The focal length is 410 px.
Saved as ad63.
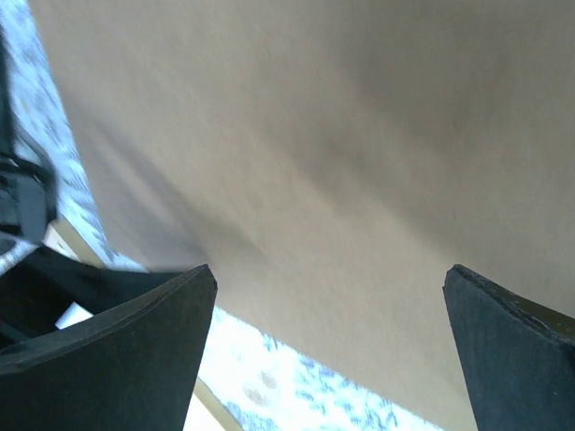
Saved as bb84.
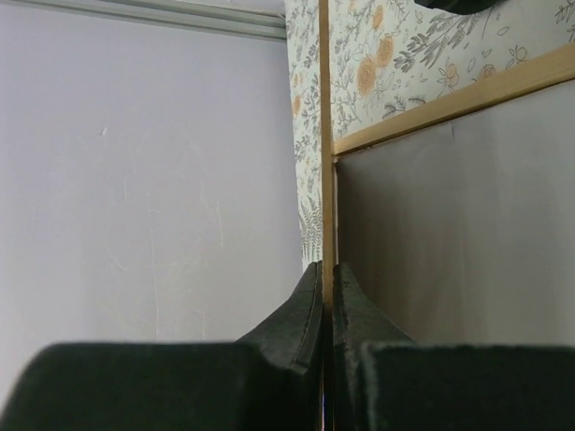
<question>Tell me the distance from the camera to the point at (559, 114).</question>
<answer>20.5cm</answer>
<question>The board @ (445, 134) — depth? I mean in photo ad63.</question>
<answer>15.5cm</answer>
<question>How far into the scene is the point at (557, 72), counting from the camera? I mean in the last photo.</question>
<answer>20.3cm</answer>
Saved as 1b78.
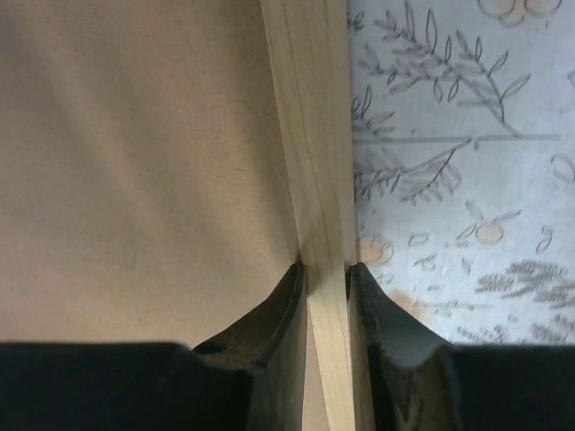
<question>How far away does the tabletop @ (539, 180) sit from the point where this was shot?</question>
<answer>11.9cm</answer>
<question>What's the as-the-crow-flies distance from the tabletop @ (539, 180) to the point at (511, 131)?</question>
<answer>2.0cm</answer>
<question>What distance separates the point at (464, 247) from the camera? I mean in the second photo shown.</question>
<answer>28.0cm</answer>
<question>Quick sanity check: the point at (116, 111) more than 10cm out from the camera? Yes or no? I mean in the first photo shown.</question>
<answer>Yes</answer>
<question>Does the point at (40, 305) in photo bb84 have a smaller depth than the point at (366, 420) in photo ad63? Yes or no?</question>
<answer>No</answer>
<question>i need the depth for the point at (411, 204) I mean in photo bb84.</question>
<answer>34.2cm</answer>
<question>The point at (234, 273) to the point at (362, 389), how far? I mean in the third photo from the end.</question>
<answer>12.1cm</answer>
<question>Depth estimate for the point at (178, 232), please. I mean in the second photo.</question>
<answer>63.2cm</answer>
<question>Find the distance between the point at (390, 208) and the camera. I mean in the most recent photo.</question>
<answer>14.6cm</answer>
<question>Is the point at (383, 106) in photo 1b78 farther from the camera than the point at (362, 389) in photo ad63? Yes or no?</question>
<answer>No</answer>
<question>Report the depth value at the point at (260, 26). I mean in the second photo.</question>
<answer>70.5cm</answer>
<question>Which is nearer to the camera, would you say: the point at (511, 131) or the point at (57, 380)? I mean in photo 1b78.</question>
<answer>The point at (57, 380)</answer>
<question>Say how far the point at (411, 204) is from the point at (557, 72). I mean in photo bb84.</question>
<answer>15.9cm</answer>
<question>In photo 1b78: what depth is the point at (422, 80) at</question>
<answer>11.4cm</answer>
